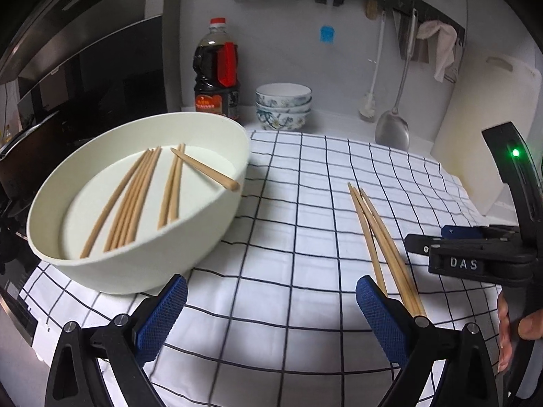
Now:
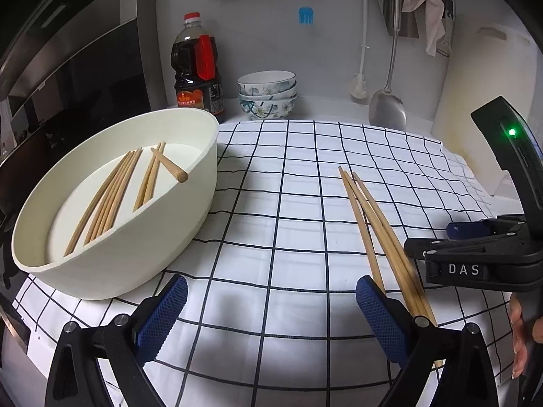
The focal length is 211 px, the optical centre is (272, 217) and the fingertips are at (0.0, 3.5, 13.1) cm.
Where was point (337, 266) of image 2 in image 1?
[348, 270]
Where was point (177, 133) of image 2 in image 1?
[200, 137]
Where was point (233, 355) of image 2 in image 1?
[261, 345]
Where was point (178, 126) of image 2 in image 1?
[201, 130]
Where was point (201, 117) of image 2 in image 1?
[227, 125]
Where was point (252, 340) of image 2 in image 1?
[277, 332]
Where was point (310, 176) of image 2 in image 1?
[323, 189]
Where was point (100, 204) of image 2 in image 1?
[122, 200]
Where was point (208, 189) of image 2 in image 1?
[238, 196]
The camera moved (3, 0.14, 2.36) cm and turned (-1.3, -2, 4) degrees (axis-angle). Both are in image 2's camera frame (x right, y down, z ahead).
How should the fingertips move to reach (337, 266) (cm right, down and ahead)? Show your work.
Same point in image 1: (348, 270)
Lens distortion: too large to triangulate
Depth by eye ≈ 17.2 cm
Right of the camera ≈ 5.6 cm
Down from the camera ≈ 4.2 cm
From the fingertips = (right, down, depth) - fingertips = (5.6, 4.2, 17.2) - (0.0, 3.5, 13.1) = (5.6, 0.7, 4.1) cm
Between the fingers? no
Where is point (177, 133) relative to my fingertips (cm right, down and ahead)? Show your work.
Same point in image 1: (200, 137)
Lens distortion: too large to triangulate
Depth by eye ≈ 27.5 cm
Right of the camera ≈ -14.2 cm
Down from the camera ≈ -12.6 cm
From the fingertips = (right, down, depth) - fingertips = (-14.2, -12.6, 27.5) - (0.0, 3.5, 13.1) = (-14.2, -16.1, 14.4) cm
Between the fingers? no
